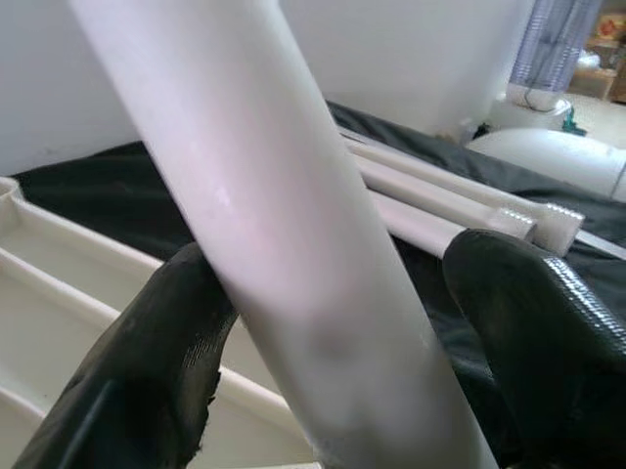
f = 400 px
Q: How far does the camera sit from pixel (265, 97)? A rough figure will do. Answer in a sentence.
A: Its depth is about 68 mm.
Q: How far into the scene is pixel (194, 371), counting from the camera? A rough figure will do. Answer in a sentence.
A: It's roughly 67 mm from the lens.
Q: Checking: how far is pixel (508, 269) from my camera right now? A rough figure will do. Answer in a sentence.
A: That's 75 mm.
Q: How far away does pixel (419, 216) sit from the point where this was shot? A rough figure will do. Tell me briefly.
A: 455 mm or so.
Q: How much distance separates the camera from pixel (467, 183)? A rough figure will do. Tell me briefly.
A: Estimated at 472 mm.
Q: Depth of pixel (350, 282) from the viewer? A rough figure will do. Tell me briefly.
A: 69 mm.
Q: depth of pixel (371, 377)
A rough figure will do. Tell me briefly.
A: Maybe 71 mm.
